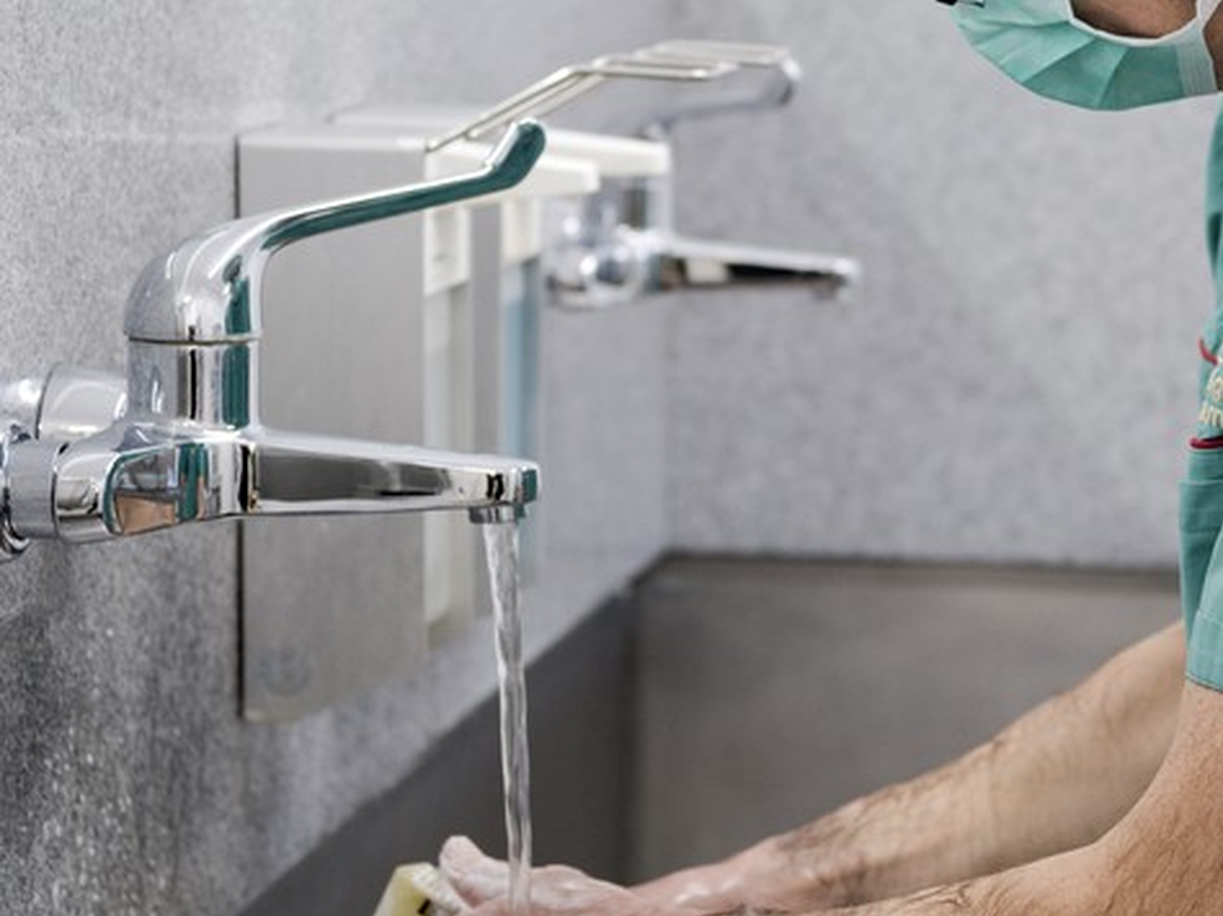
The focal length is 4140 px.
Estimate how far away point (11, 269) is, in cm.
164.2
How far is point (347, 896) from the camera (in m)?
2.010
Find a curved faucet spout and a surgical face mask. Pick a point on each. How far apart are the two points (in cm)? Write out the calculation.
Curved faucet spout: pixel (246, 481), depth ≈ 157.0 cm
Surgical face mask: pixel (1053, 32), depth ≈ 168.2 cm
Offset across the image ≈ 36.0 cm
Depth offset = 168.2 − 157.0 = 11.2 cm
Straight-line distance = √(offset across the image² + depth offset²) = √(36.0² + 11.2²) = 37.7 cm
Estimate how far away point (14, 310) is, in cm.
164.4
